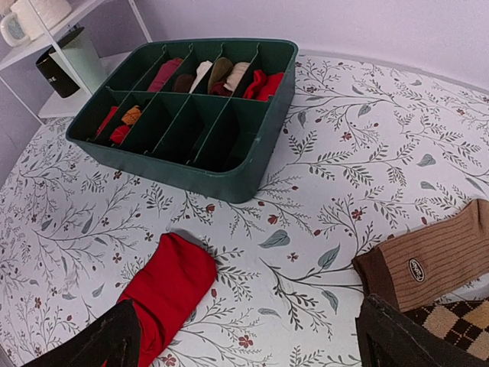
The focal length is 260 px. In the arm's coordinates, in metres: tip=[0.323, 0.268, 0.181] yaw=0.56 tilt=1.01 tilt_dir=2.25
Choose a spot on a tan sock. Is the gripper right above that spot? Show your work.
Tan sock: pixel (415, 267)
Going straight down, the gripper lands at: (280, 322)
Gap right in the image ≈ 0.147 m
Gap up in the image ≈ 0.035 m
Image right, in the arm's axes = (cos(yaw), sin(yaw)) = (cos(0.56), sin(0.56)) = (0.847, 0.531)
Image up, in the arm's axes = (-sin(yaw), cos(yaw)) = (-0.531, 0.847)
Move = gap right × image right + gap up × image up = 0.147 × (0.847, 0.531) + 0.035 × (-0.531, 0.847) = (0.106, 0.108) m
Goal = tip + move = (0.323, 0.268) + (0.106, 0.108) = (0.429, 0.376) m
Distance to move = √(0.106² + 0.108²) = 0.151 m
Lined up (within 0.02 m)? 0.151 ≥ 0.02, so no
